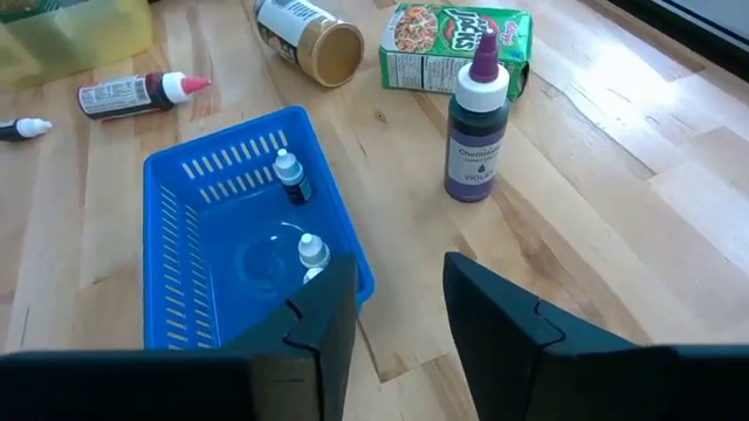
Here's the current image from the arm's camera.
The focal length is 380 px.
Panning which way, right or left, would carry the blue tray at [225, 226] out of view before it ever reaches the centre?
Answer: right
Should someone behind the camera, looking the same way, grab the blue tray at [225, 226] with their right or left hand if they want to reach across their body?
Answer: right
